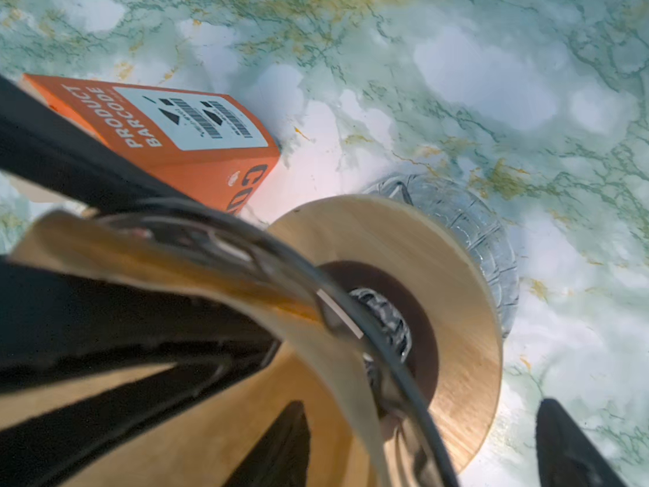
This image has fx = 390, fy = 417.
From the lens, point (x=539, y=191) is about 19 cm away.
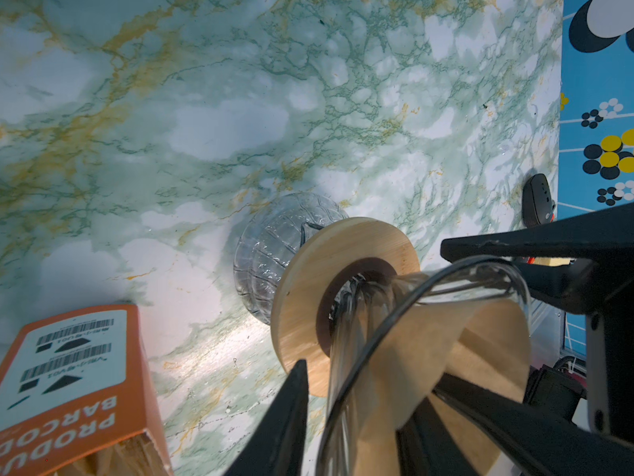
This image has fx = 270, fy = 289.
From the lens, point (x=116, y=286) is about 20 cm away.
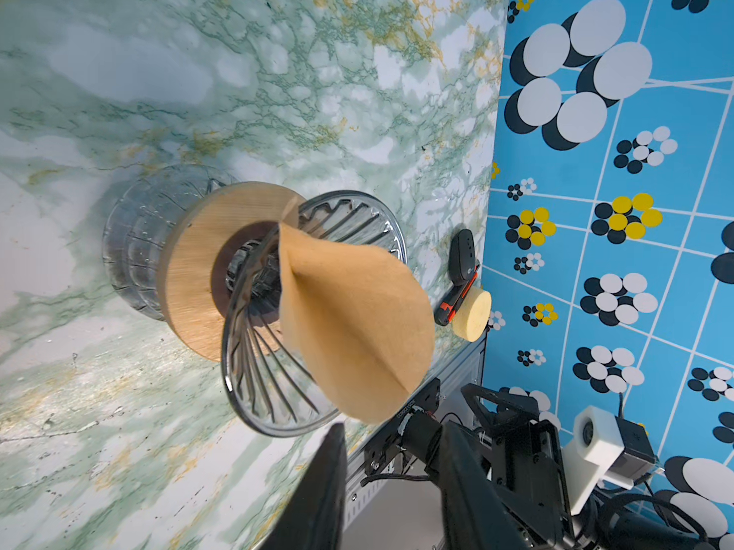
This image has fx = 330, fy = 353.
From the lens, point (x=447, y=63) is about 44 cm away.
